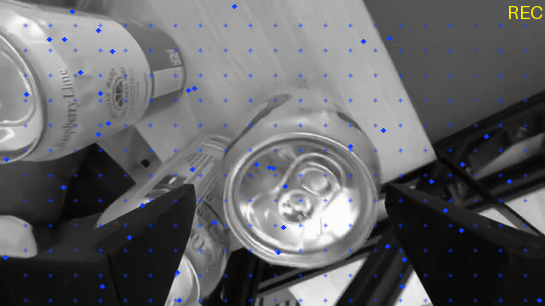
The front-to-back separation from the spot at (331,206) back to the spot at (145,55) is 5.2 cm.
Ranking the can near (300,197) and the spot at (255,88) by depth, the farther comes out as the spot at (255,88).
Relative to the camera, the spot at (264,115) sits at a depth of 10.3 cm.
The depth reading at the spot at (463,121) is 24.7 cm.
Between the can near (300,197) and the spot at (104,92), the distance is 9.5 cm.
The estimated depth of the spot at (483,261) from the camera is 6.5 cm.
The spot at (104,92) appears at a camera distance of 11.9 cm.
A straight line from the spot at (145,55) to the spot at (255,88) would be 8.2 cm long.
